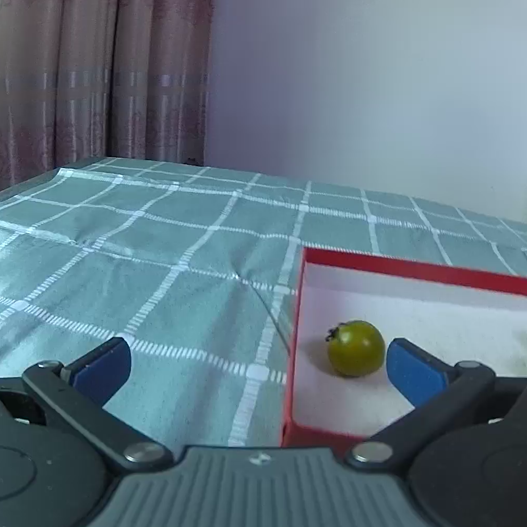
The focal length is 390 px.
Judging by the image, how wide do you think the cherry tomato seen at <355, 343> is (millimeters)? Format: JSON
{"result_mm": 35}
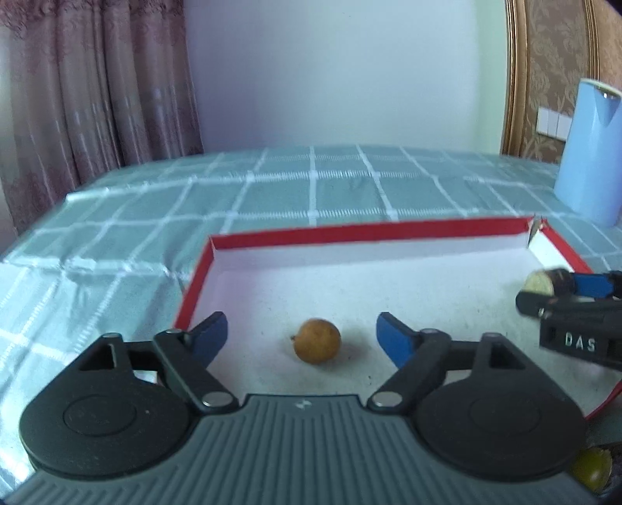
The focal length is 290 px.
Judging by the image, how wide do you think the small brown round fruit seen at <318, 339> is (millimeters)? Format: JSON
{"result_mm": 26}
